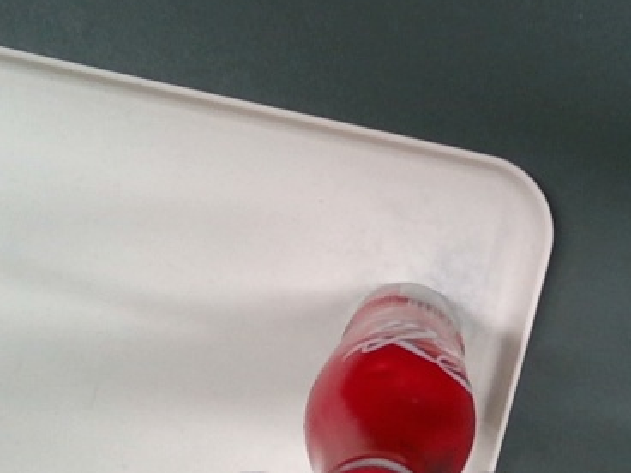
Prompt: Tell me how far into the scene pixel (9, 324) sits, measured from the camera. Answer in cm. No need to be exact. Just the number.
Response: 33

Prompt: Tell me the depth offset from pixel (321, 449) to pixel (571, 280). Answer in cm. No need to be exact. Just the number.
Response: 11

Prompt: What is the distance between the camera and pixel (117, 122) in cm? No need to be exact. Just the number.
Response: 31

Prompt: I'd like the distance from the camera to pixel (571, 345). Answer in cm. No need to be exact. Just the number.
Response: 29

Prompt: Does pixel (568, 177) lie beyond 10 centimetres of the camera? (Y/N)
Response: Y

